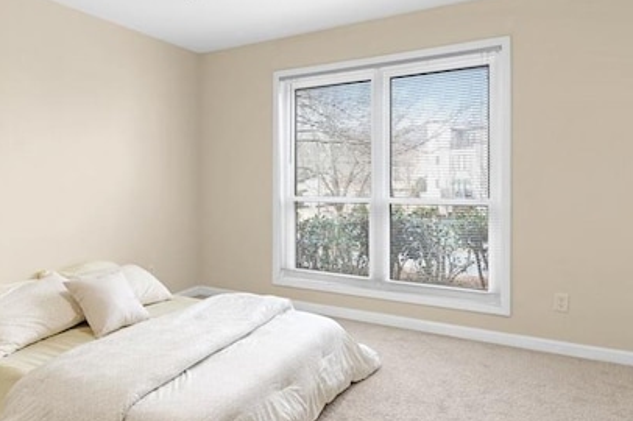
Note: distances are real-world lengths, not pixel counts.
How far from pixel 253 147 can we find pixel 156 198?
106 cm

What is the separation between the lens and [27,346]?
101 inches

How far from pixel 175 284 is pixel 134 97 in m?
1.85

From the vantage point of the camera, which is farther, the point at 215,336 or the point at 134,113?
the point at 134,113

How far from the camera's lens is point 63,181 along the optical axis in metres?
3.49

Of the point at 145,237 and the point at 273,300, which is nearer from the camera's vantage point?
the point at 273,300

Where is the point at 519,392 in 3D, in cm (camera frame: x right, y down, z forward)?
(115, 104, 302)

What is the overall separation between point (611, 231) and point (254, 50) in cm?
325

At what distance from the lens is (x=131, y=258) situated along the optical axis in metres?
4.15

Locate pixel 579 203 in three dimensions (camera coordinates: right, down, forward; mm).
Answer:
(1771, -61, 3537)

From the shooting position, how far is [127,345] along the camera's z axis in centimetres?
231

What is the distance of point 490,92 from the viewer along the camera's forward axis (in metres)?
3.80

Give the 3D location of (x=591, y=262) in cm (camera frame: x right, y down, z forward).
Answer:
(183, 34, 353)

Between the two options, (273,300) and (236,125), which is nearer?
(273,300)

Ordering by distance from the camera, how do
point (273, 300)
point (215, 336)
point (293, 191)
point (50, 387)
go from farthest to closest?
point (293, 191)
point (273, 300)
point (215, 336)
point (50, 387)

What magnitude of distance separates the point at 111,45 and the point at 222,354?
2.83 metres

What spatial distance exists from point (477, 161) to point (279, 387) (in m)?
2.46

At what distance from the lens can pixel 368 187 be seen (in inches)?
170

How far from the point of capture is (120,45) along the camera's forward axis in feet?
12.8

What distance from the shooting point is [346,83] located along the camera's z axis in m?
4.35

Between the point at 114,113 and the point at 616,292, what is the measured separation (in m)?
3.95

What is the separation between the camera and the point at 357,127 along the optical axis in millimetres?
4338

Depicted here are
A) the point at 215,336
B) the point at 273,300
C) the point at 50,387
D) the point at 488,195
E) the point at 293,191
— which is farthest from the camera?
the point at 293,191
